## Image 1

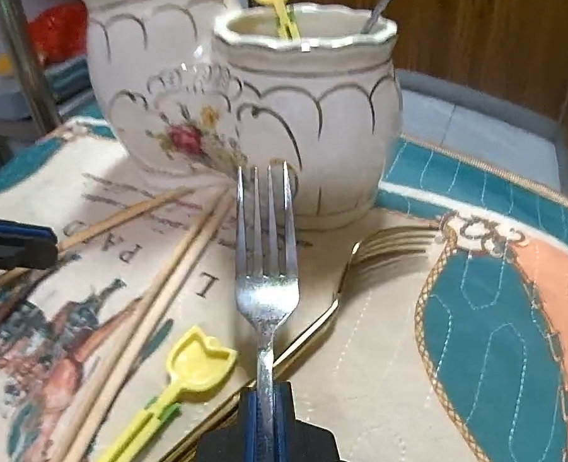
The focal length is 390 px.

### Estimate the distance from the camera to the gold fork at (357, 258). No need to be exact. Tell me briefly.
Looks like 184 millimeters.

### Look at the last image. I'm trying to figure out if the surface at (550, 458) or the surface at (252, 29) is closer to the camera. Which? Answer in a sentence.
It's the surface at (550, 458).

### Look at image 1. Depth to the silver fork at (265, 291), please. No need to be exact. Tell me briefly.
About 138 millimeters.

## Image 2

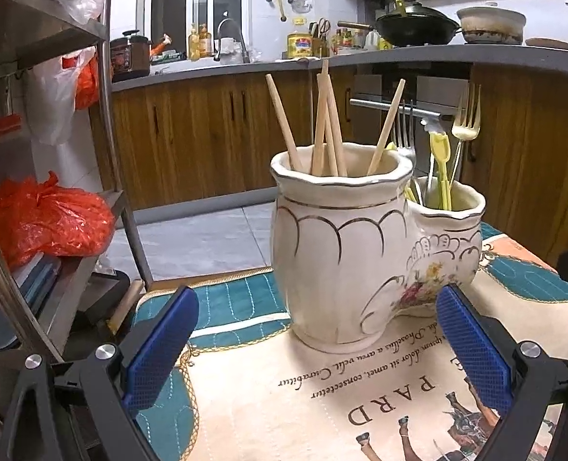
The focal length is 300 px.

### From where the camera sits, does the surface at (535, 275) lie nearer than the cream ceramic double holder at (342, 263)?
No

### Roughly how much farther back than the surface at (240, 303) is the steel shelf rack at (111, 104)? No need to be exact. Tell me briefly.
About 356 millimeters further away.

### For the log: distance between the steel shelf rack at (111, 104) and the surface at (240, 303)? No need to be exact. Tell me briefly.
Looks like 653 millimeters.

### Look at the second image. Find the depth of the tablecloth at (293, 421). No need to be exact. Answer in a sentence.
The tablecloth at (293, 421) sits about 155 millimeters away.

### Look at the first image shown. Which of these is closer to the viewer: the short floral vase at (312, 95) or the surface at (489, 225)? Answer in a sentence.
I'd say the short floral vase at (312, 95).

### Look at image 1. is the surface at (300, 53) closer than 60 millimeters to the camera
No

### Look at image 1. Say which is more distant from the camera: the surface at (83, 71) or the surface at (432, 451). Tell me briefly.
Farther: the surface at (83, 71)

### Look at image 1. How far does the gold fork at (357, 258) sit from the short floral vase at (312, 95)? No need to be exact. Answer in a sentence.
I'd say 80 millimeters.

